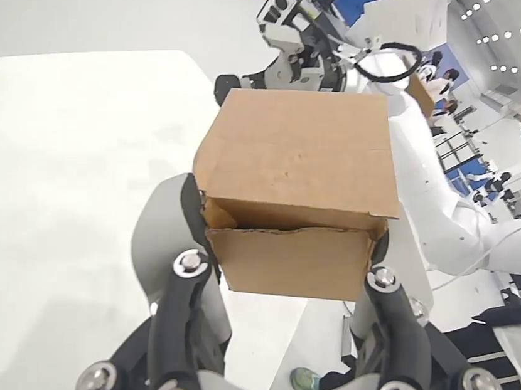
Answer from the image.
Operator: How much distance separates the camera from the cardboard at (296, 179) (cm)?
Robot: About 11 centimeters.
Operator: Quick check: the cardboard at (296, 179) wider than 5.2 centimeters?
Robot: Yes.
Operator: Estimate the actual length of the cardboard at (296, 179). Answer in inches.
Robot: Approximately 4 inches.
